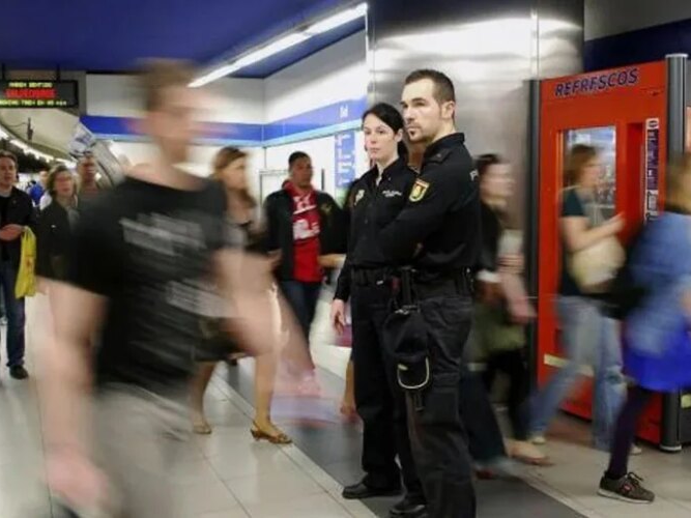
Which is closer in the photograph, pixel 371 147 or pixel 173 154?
pixel 173 154

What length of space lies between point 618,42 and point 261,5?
4.74m

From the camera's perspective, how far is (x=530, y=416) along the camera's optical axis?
4.12m

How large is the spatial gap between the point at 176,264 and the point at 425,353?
1.06 meters

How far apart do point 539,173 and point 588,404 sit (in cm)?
133

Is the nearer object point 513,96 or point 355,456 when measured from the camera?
point 355,456

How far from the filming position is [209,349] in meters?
2.26

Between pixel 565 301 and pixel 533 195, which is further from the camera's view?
pixel 533 195

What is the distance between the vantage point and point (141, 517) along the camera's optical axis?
2.02 m

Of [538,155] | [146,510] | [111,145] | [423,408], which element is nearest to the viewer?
[146,510]

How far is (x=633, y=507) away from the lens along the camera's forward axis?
351 centimetres

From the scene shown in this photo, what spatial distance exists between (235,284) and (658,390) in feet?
6.50

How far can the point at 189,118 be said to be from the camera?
6.79 ft

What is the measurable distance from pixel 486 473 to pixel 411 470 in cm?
56

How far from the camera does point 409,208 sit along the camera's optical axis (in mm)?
2834

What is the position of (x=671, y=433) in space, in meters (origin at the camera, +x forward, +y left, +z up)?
(4.21, -1.58, -0.85)

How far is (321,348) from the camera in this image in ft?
24.0

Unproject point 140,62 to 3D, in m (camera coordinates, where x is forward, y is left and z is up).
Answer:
(2.12, 0.49, 0.47)

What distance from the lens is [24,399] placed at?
562cm

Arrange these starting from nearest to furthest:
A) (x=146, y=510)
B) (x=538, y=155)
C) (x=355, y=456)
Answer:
(x=146, y=510) < (x=355, y=456) < (x=538, y=155)

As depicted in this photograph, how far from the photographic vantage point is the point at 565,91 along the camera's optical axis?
4.82 metres

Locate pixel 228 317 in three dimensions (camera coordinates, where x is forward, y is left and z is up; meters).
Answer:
(2.25, 0.30, -0.15)

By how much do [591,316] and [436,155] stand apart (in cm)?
146
